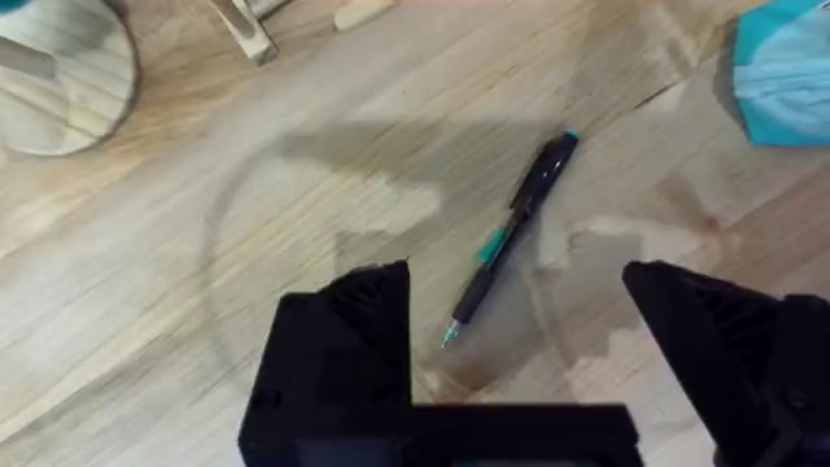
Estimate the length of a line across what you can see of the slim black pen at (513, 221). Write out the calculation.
True size ≈ 12.8 cm
Endpoints: (454, 319), (569, 131)
Apparent size = √((569 - 454)² + (319 - 131)²) = 220 px
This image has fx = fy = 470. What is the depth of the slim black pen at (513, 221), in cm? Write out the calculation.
Depth = focal length · true size / apparent size = 470 · 12.8 / 220 = 27.3 cm
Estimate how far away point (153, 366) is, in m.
0.288
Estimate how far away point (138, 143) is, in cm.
28.3
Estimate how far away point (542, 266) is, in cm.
28.5
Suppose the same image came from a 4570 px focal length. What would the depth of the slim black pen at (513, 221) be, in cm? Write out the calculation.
Depth = focal length · true size / apparent size = 4570 · 12.8 / 220 = 265.9 cm
